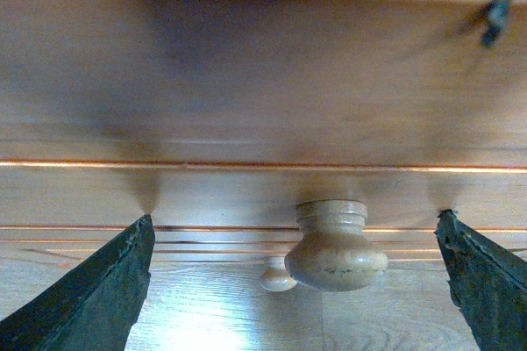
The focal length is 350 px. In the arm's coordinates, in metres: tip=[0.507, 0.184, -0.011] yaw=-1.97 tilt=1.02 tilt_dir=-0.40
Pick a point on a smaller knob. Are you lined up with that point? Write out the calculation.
Smaller knob: at (277, 280)
Spot straight below the gripper: (288, 222)
Error right in the picture ≈ 0.005 m, after correcting for the viewing angle (in raw pixels, the point is left of the landing spot)
Error up in the picture ≈ 0.002 m
Picture right, in the arm's axes = (cos(yaw), sin(yaw)) = (cos(-1.97), sin(-1.97)) = (-0.389, -0.921)
Picture up, in the arm's axes = (-sin(yaw), cos(yaw)) = (0.921, -0.389)
Move = error right · picture right + error up · picture up = 0.005 · (-0.389, -0.921) + 0.002 · (0.921, -0.389) = (0.000, -0.005) m
New position = tip + move = (0.507, 0.184) + (0.000, -0.005) = (0.507, 0.179) m
Length of the move = √(0.000² + (-0.005)²) = 0.005 m
Lined up (within 0.02 m)? 0.005 < 0.02, so yes
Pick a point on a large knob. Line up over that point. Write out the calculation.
Large knob: at (335, 247)
Spot straight below the gripper: (288, 222)
Error right in the picture ≈ 0.010 m
Error up in the picture ≈ -0.010 m
Picture right, in the arm's axes = (cos(yaw), sin(yaw)) = (cos(-1.97), sin(-1.97)) = (-0.389, -0.921)
Picture up, in the arm's axes = (-sin(yaw), cos(yaw)) = (0.921, -0.389)
Move = error right · picture right + error up · picture up = 0.010 · (-0.389, -0.921) + (-0.010) · (0.921, -0.389) = (-0.013, -0.005) m
New position = tip + move = (0.507, 0.184) + (-0.013, -0.005) = (0.494, 0.179) m
Length of the move = √((-0.013)² + (-0.005)²) = 0.014 m
Lined up before the move (within 0.02 m)? 0.014 < 0.02, so yes
